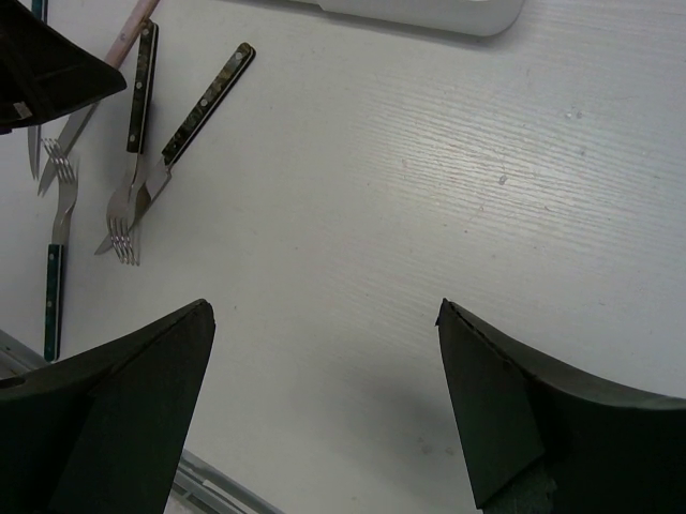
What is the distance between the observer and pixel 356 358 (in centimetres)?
30.0

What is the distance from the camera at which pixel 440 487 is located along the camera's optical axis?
0.28 metres

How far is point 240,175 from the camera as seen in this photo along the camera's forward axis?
0.33 metres

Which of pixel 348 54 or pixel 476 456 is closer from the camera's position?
pixel 476 456

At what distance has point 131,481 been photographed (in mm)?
91

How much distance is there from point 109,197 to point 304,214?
0.662 ft

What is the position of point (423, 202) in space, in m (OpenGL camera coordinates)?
(0.054, 0.041, -0.282)

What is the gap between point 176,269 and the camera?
14.08 inches

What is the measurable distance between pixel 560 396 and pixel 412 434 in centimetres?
23.7

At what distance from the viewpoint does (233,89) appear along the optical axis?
0.34 m

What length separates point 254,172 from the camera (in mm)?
329

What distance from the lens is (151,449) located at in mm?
101

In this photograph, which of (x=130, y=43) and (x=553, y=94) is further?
(x=130, y=43)

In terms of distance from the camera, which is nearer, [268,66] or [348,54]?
[348,54]

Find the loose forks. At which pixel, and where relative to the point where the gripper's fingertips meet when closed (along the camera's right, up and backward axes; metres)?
[137,102], offset (-0.171, 0.156, -0.210)

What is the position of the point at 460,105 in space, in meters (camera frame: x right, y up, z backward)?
(0.076, 0.103, -0.273)

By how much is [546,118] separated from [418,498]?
0.26m

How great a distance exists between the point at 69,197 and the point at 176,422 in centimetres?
37.6
